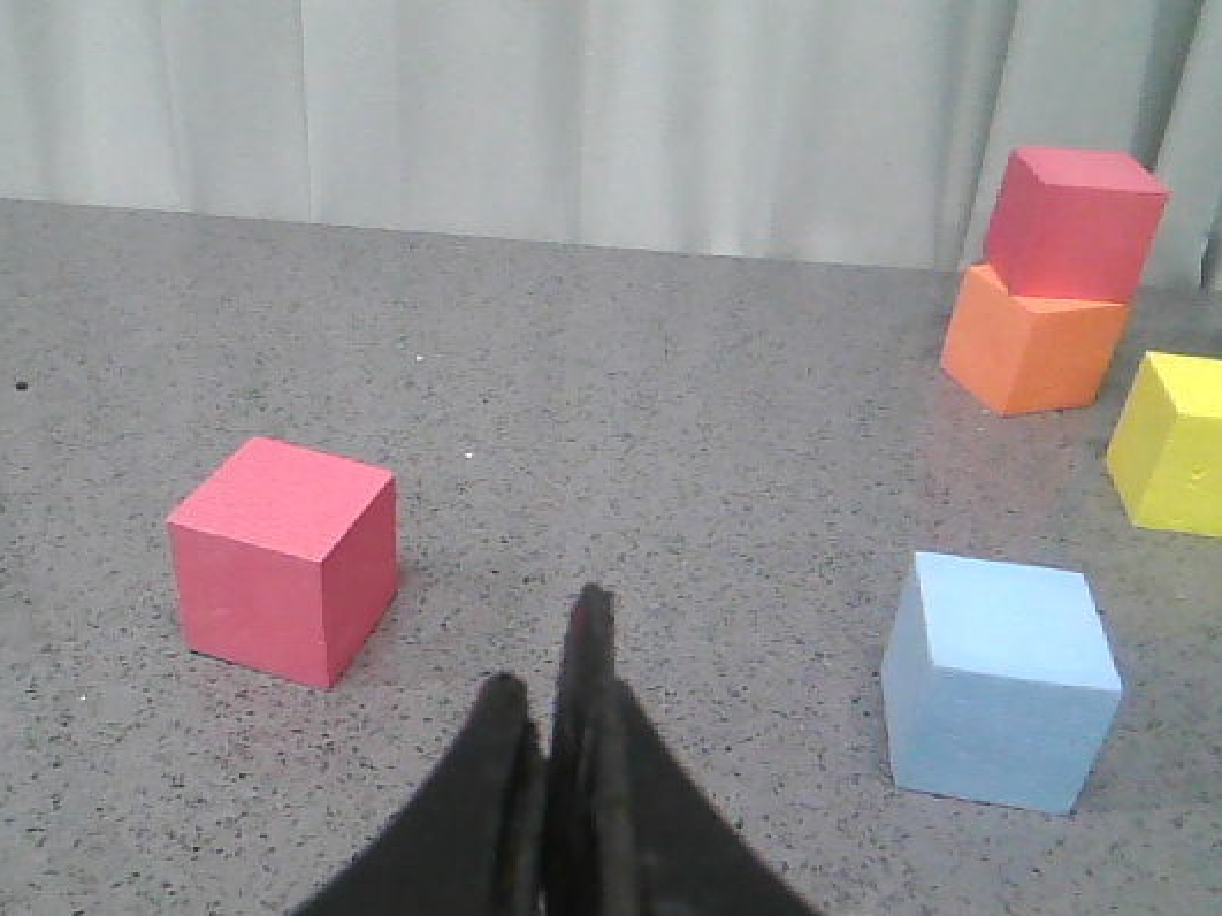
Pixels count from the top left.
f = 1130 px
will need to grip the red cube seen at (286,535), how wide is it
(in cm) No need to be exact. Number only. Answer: 9
